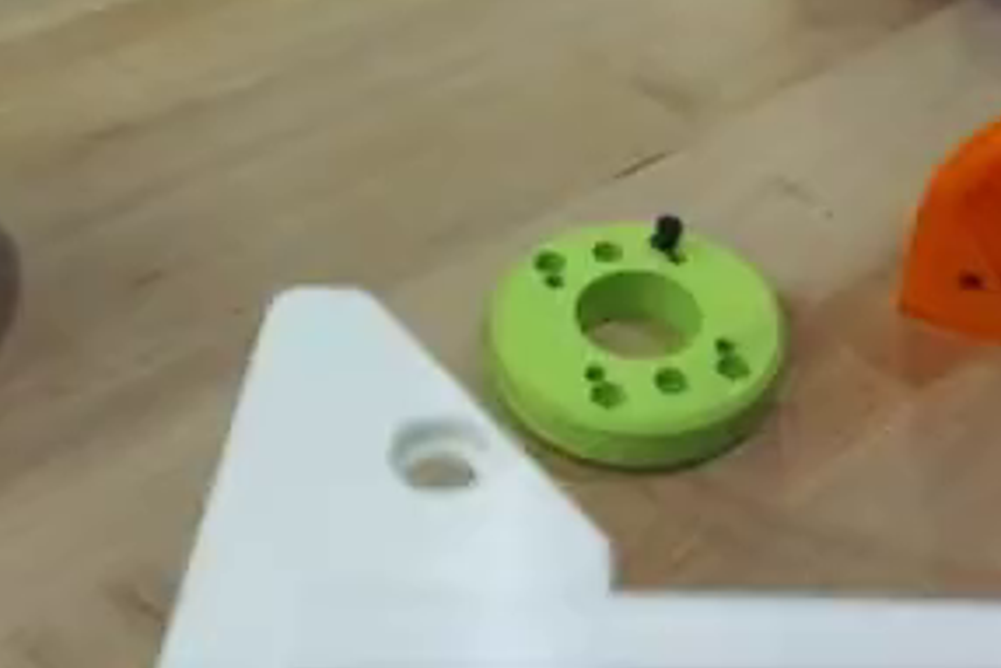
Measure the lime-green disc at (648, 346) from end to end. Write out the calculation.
Physical size ~ 8.5 cm
Endpoints: (491, 346), (782, 346)
Size in the image = 782 - 491 = 291 px
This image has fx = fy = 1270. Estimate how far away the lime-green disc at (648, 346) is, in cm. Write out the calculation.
Distance from the camera = focal length * physical size / size in the image = 1270 * 8.5 / 291 = 37.1 cm
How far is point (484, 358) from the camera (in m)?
0.395
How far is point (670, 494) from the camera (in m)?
0.355
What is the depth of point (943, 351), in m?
0.402
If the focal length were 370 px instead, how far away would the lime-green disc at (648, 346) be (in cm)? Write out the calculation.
Distance from the camera = focal length * physical size / size in the image = 370 * 8.5 / 291 = 10.8 cm
